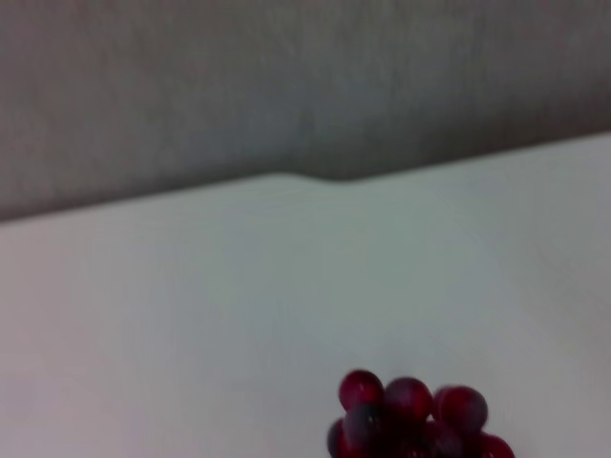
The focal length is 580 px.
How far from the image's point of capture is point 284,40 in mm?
434

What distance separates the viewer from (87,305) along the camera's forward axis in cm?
47.1

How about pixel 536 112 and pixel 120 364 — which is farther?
pixel 536 112

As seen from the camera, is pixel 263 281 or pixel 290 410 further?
pixel 263 281

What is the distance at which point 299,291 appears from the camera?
46.7 centimetres

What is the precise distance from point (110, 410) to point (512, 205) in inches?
14.44

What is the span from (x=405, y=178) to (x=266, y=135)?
0.14 m

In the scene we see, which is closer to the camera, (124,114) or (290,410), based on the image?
(290,410)

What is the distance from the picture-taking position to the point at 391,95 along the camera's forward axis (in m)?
0.51

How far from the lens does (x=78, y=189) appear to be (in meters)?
0.55

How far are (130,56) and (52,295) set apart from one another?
0.20 metres

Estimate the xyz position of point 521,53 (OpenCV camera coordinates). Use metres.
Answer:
(0.186, -0.149, 0.491)

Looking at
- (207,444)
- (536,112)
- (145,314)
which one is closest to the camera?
(207,444)

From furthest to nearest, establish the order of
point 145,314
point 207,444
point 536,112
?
point 536,112
point 145,314
point 207,444

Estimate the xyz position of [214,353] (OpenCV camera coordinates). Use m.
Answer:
(-0.063, 0.091, 0.435)

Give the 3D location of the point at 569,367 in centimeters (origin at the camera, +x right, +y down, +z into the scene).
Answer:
(18.9, 9.6, 41.1)

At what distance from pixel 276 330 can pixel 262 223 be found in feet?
0.37

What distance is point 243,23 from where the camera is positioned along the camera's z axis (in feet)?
1.36

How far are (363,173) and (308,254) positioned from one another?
14.9 centimetres

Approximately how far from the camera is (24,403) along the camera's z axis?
1.374ft

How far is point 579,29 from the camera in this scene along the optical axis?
1.571 ft

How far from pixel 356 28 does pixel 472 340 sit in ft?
0.81

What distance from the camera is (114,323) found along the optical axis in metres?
0.46
